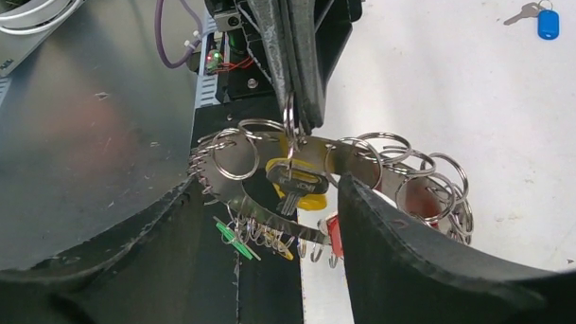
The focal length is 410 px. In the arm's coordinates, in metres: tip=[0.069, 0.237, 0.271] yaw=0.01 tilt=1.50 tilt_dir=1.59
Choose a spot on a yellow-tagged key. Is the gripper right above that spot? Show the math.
Yellow-tagged key: at (296, 186)
Where the gripper would land: (339, 323)
Error right in the image: about 0.007 m (measured in the arm's xy plane; from this camera angle, the point appears left of the landing spot)
Error up in the image: about 0.007 m
Image right, in the arm's axes = (cos(yaw), sin(yaw)) = (cos(0.01), sin(0.01)) = (1.000, 0.010)
Image up, in the arm's axes = (-sin(yaw), cos(yaw)) = (-0.010, 1.000)
Move = error right * image right + error up * image up = 0.007 * (1.000, 0.010) + 0.007 * (-0.010, 1.000) = (0.007, 0.007) m
Target = tip + move = (0.069, 0.237) + (0.007, 0.007) = (0.076, 0.244) m
Distance to move = sqrt(0.007^2 + 0.007^2) = 0.010 m
Lined up (within 0.02 m)? 0.010 < 0.02, so yes
